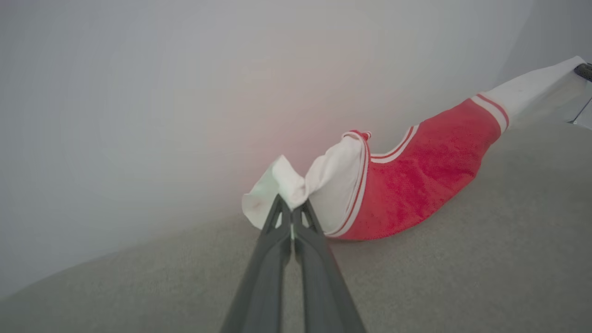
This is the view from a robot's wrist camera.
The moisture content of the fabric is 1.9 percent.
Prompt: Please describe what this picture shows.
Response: A red and white piece of fabric, resembling a garment, extends from the tips of a gripper towards a dark object at the right edge, above a grey surface and in front of a pale wall.

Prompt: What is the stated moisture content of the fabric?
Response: The stated moisture content of the fabric is 1.9 percent.

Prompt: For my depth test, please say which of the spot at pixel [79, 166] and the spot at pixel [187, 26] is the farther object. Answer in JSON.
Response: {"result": "spot at pixel [79, 166]"}

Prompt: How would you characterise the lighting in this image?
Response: The lighting is soft and rather dim.

